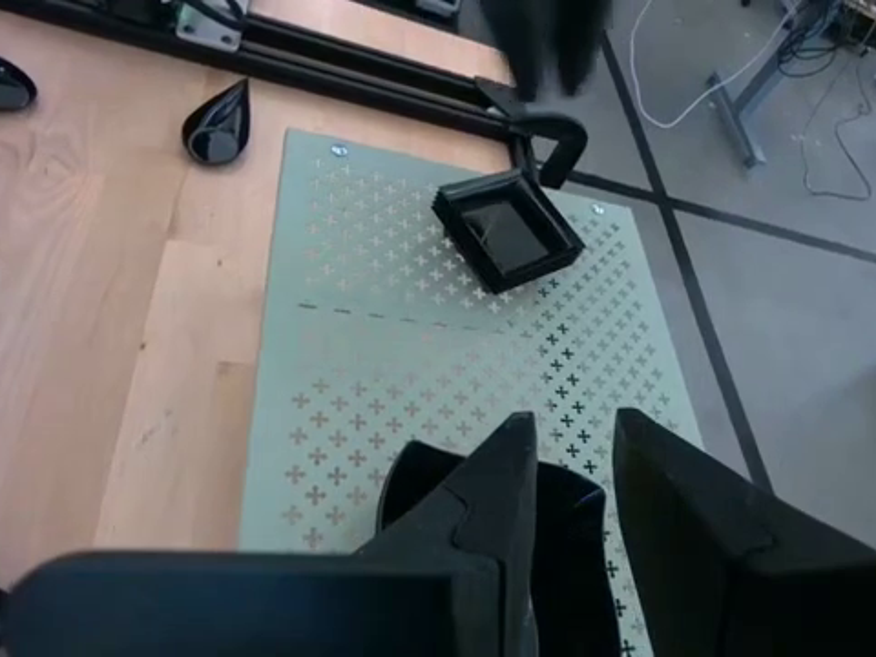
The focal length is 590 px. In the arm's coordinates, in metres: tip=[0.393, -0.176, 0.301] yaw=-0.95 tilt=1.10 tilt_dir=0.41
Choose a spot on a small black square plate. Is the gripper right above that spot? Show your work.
Small black square plate: pixel (515, 238)
Where the gripper would land: below the picture
Offset right in the picture ≈ 0.040 m
Offset up in the picture ≈ 0.197 m
Picture right, in the arm's axes = (cos(yaw), sin(yaw)) = (cos(-0.95), sin(-0.95)) = (0.582, -0.813)
Picture up, in the arm's axes = (-sin(yaw), cos(yaw)) = (0.813, 0.582)
Move = offset right · picture right + offset up · picture up = 0.040 · (0.582, -0.813) + 0.197 · (0.813, 0.582) = (0.183, 0.082) m
New position = tip + move = (0.393, -0.176) + (0.183, 0.082) = (0.576, -0.094) m
Distance to move = √(0.183² + 0.082²) = 0.201 m
Lined up (within 0.02 m)? 0.201 ≥ 0.02, so no
